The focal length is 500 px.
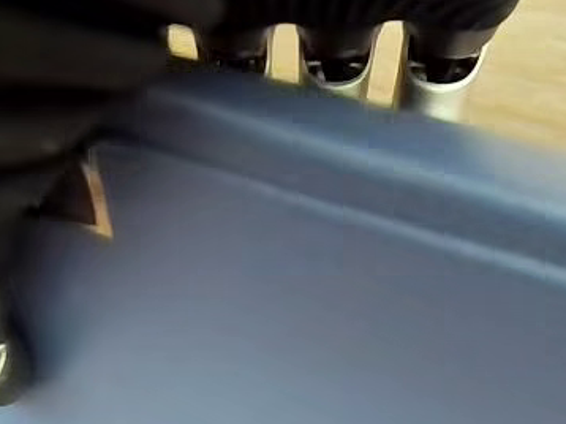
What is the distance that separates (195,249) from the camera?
91 mm

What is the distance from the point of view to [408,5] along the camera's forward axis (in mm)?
90

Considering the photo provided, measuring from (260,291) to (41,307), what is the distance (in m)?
0.051

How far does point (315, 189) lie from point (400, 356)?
0.033m

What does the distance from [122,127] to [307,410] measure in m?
0.062

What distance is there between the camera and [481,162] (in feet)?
0.275

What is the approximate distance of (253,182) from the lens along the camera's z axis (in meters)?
0.084

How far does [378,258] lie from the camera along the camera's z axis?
0.085 meters

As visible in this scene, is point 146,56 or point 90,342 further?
point 90,342

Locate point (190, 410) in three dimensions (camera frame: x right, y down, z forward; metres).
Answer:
(-0.020, 0.043, 0.104)

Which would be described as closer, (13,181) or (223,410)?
(13,181)

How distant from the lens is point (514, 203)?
0.078 m

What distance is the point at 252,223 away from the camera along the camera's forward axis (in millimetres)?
86

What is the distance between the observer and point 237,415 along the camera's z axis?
3.95 inches

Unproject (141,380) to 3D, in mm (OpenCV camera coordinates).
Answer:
(-32, 38, 106)

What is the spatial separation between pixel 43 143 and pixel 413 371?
0.228 ft

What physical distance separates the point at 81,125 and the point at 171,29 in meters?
0.018

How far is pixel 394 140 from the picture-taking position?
3.31 inches

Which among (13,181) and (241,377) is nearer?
(13,181)

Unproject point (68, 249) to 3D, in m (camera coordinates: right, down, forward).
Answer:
(-0.043, 0.007, 0.097)
